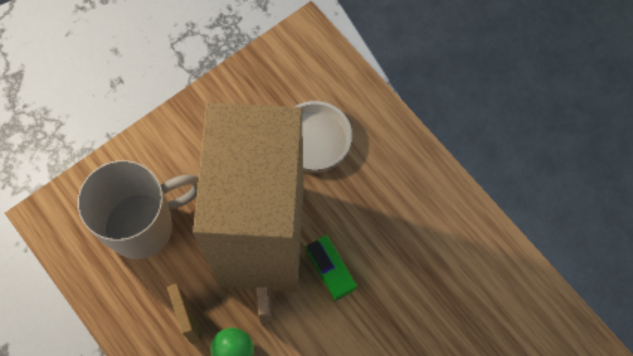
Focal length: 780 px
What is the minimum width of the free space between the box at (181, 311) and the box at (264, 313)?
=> 63 millimeters
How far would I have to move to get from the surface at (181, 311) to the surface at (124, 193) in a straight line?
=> 164 millimeters
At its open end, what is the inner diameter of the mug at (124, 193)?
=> 78 millimeters
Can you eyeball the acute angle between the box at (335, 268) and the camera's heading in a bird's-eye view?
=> 30°
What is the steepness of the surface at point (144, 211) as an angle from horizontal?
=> 0°
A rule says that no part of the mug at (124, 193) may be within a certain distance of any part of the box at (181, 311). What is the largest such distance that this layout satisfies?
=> 52 millimeters
